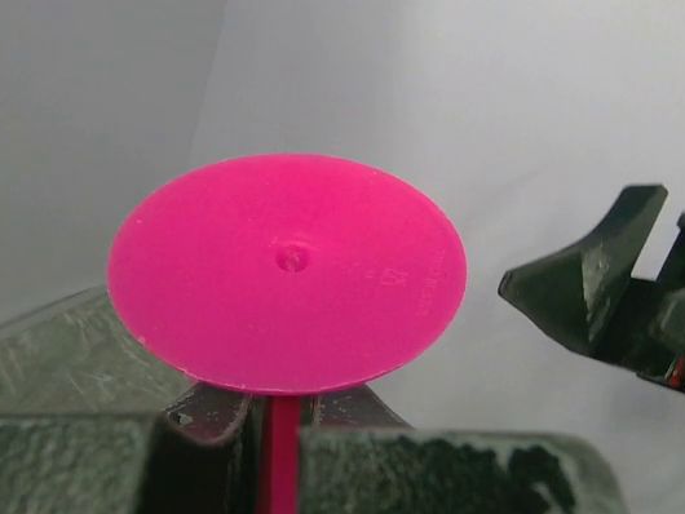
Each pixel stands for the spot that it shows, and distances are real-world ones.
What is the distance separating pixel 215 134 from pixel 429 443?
32.81 inches

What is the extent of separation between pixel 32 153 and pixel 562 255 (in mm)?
602

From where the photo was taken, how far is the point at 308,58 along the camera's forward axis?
708 millimetres

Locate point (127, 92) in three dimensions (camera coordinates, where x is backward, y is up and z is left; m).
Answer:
(-0.667, 0.221, 0.289)

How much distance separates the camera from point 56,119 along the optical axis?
0.594m

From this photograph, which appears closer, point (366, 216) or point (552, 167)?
point (366, 216)

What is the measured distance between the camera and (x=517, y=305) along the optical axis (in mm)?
244

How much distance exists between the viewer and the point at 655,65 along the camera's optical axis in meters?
0.569

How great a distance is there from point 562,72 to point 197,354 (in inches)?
24.69

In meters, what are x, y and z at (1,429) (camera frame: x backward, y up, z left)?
(-0.033, -0.012, 0.024)

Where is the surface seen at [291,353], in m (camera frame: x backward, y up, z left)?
(-0.085, -0.016, 0.009)

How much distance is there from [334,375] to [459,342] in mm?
694

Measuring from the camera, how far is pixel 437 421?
31.62 inches

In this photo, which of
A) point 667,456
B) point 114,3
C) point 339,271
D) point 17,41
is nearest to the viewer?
point 339,271

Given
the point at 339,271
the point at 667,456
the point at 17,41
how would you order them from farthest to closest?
the point at 667,456
the point at 17,41
the point at 339,271

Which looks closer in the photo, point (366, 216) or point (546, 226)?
point (366, 216)

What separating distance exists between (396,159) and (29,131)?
456 mm

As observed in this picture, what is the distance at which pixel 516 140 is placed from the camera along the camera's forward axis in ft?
2.076

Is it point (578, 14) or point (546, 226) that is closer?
point (578, 14)

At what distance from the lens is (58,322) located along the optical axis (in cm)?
74.7

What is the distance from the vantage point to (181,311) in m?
0.092

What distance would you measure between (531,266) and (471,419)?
0.596 meters

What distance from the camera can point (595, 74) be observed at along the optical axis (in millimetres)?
588
